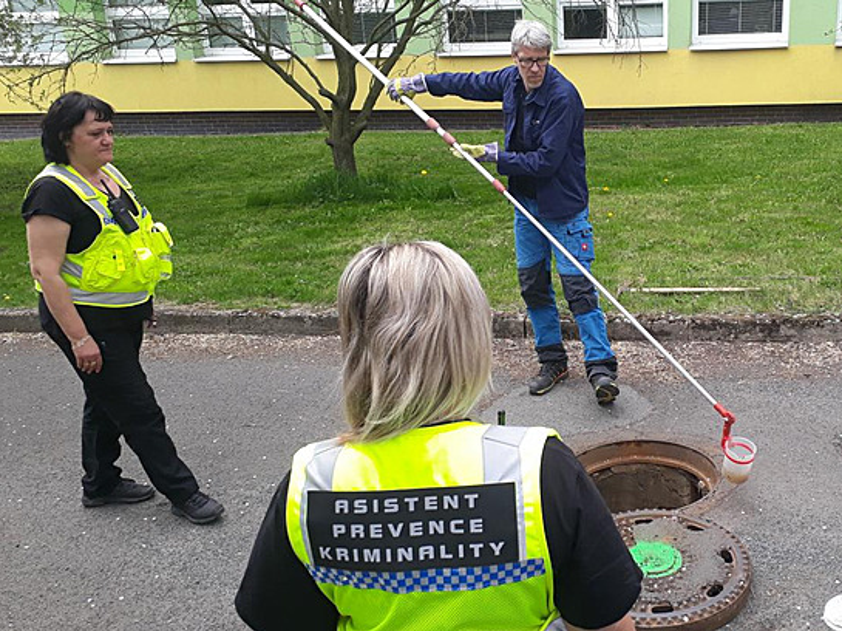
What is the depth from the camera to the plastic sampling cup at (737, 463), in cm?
402.7
